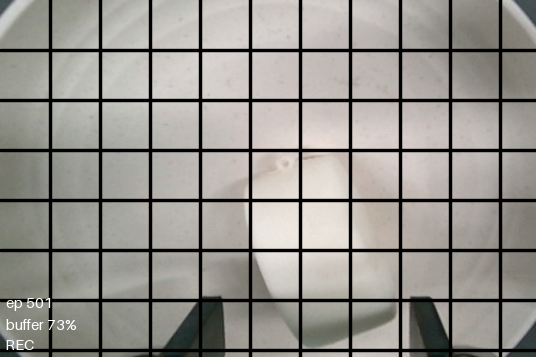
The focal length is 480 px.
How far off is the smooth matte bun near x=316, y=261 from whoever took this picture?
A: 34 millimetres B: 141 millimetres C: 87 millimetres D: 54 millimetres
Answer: B: 141 millimetres
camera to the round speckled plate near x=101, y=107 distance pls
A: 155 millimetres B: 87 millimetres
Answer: A: 155 millimetres
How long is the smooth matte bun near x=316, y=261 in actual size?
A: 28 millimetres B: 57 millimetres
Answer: B: 57 millimetres
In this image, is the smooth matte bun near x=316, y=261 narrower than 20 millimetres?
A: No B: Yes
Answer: A: No
